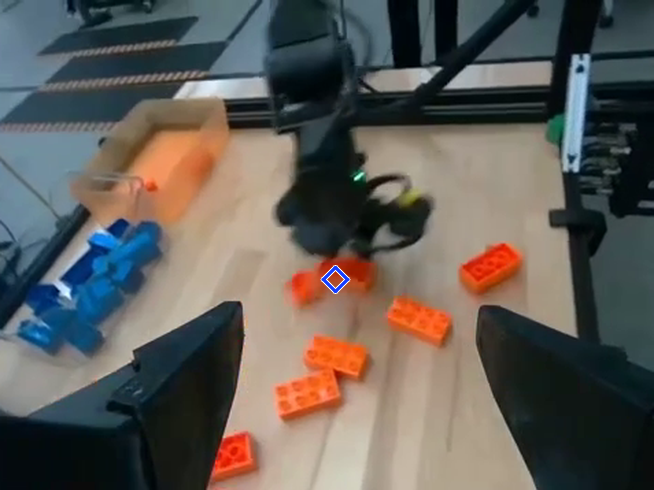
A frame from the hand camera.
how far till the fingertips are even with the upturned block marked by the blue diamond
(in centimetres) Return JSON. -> {"value_cm": 40.2}
